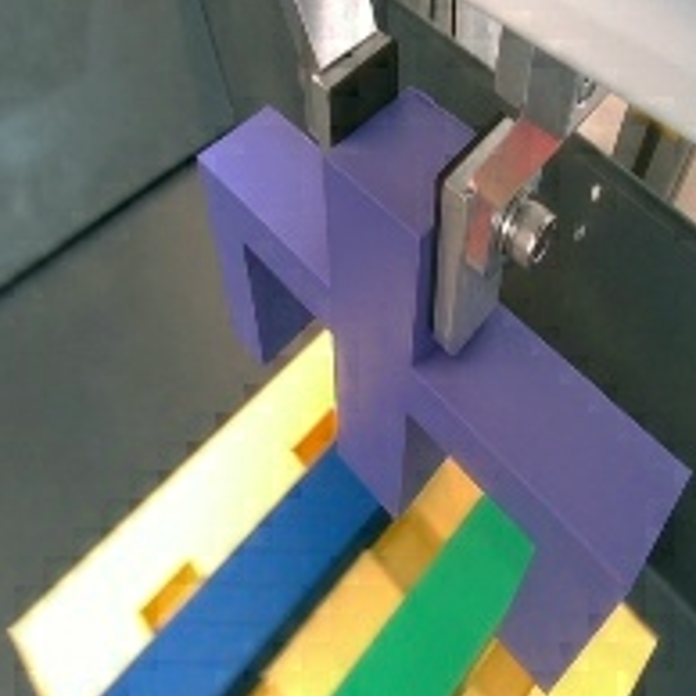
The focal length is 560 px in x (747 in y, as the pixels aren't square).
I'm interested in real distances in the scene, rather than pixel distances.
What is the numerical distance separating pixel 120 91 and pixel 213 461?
29.1 cm

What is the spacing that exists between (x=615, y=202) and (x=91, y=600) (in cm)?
31.2

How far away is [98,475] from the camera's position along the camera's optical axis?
0.377m

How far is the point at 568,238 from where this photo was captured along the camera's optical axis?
1.048ft

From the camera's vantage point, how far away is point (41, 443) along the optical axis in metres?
0.389

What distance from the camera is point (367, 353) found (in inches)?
6.39

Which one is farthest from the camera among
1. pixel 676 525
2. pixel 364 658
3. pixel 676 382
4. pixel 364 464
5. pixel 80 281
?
pixel 80 281

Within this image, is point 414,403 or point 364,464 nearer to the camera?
point 414,403

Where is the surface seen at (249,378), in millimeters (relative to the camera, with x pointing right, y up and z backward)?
(-71, -17, -412)

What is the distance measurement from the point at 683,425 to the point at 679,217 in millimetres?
89

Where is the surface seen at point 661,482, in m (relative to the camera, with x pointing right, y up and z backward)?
(0.076, -0.024, -0.130)

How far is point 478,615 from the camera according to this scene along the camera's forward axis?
0.253 m

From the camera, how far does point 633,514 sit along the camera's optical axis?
5.00 inches

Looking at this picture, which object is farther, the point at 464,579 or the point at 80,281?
the point at 80,281

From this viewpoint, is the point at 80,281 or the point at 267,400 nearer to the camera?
the point at 267,400

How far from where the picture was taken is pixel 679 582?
0.330m

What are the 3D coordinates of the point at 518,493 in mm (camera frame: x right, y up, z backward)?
(42, -27, -136)

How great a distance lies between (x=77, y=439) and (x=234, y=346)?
0.117m

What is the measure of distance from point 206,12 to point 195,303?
0.207m

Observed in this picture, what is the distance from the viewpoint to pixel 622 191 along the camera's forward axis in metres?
0.284

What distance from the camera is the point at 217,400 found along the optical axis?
0.403 m

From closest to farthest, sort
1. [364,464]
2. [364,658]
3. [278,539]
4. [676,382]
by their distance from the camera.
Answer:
[364,464], [364,658], [278,539], [676,382]

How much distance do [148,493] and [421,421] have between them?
10.57 inches
